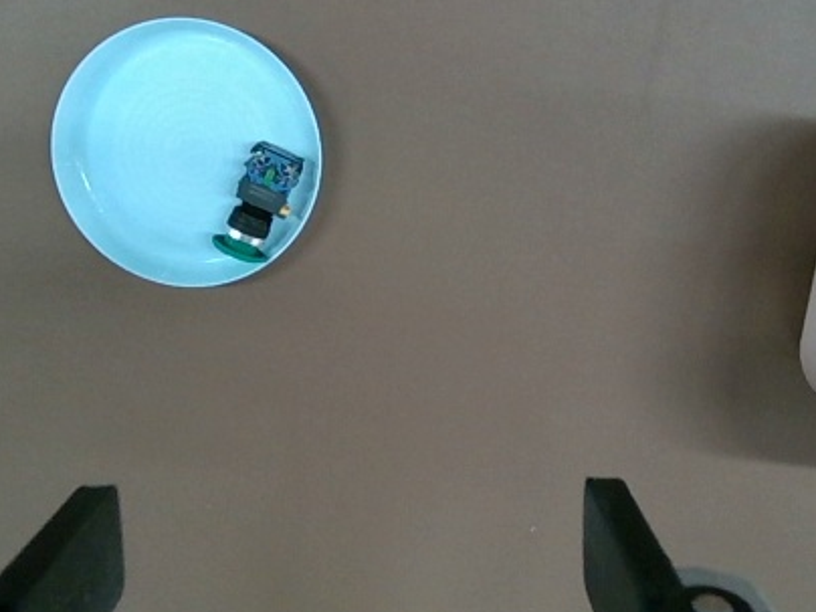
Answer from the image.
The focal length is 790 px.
How far is the light blue plate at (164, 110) beyond where the jaws currently end, along the gripper axis in centimetres? Answer: Roughly 38.5 cm.
Side of the light blue plate with respect to the end effector: left or right? Answer: It's left for the light blue plate.
you need to point at the light blue plate - up or down in your camera picture? Answer: It's up.
